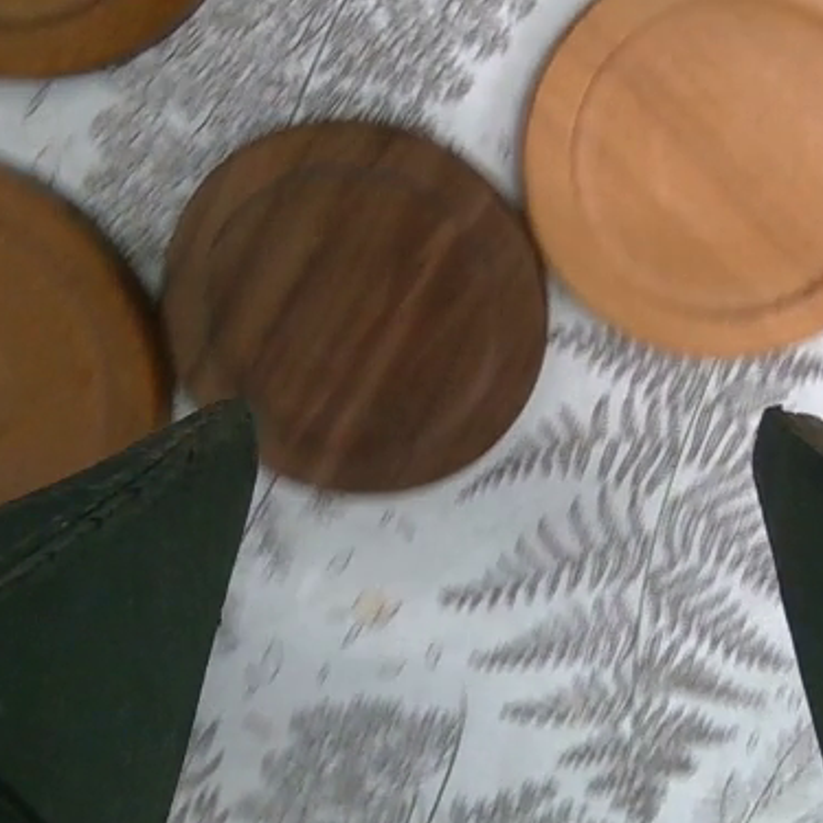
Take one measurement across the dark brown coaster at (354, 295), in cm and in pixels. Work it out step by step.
True size: about 8.8 cm
Edge pixels: (214, 174), (502, 435)
Size in the image = sqrt((502 - 214)^2 + (435 - 174)^2) = 389 px
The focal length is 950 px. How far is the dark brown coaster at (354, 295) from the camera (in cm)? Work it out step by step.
Distance from the camera = focal length * true size / size in the image = 950 * 8.8 / 389 = 21.5 cm
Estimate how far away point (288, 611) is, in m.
0.244
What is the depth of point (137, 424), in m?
0.222
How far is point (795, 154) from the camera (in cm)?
20.4
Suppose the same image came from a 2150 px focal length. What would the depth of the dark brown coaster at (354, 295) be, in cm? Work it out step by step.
Distance from the camera = focal length * true size / size in the image = 2150 * 8.8 / 389 = 48.6 cm
